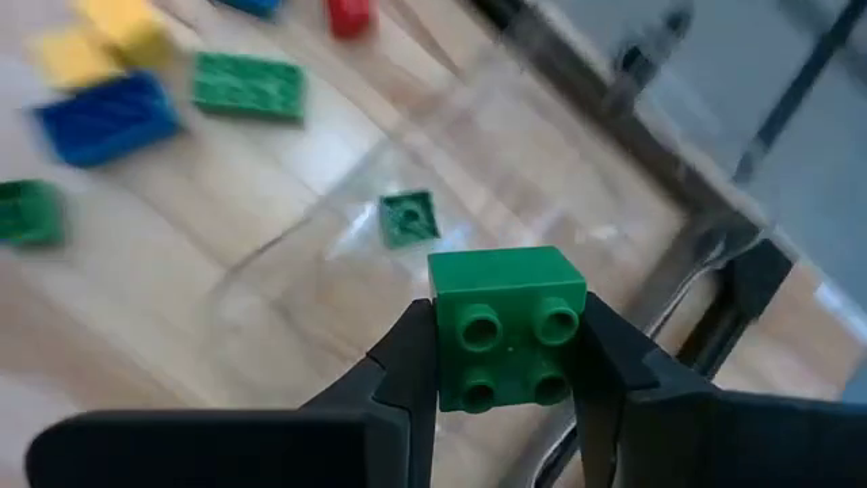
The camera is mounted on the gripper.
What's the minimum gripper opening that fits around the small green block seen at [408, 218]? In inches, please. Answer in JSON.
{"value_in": 1.3}
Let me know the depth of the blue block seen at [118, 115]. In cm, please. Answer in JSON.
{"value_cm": 23.5}
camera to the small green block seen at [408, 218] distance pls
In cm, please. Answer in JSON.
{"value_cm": 26.8}
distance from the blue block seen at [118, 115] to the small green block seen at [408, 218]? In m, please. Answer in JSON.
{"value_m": 0.168}
